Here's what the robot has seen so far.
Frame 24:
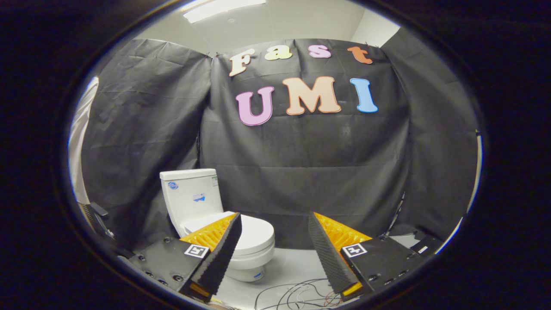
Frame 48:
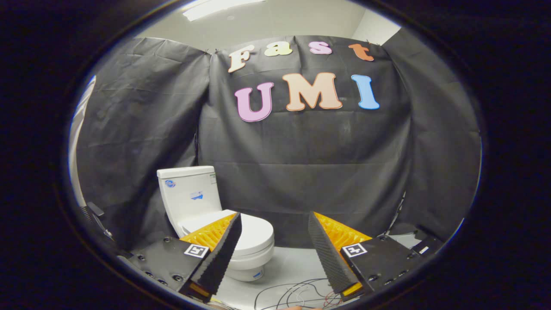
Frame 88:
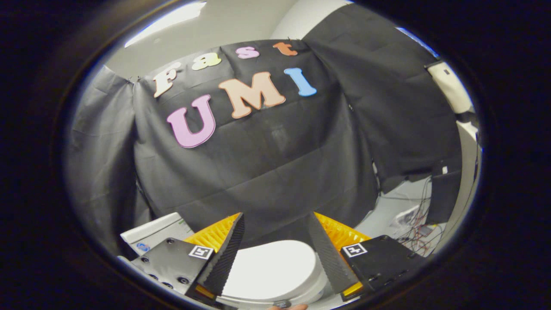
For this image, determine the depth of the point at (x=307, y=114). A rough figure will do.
80 cm
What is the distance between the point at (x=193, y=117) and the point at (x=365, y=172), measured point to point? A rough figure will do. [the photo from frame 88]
114 cm
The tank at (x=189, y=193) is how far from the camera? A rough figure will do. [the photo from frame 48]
59 cm
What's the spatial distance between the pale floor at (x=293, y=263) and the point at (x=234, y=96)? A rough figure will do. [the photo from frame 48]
128 cm
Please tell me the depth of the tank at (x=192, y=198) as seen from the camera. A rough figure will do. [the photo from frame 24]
60 cm
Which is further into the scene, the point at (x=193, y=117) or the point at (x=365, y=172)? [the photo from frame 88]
the point at (x=365, y=172)
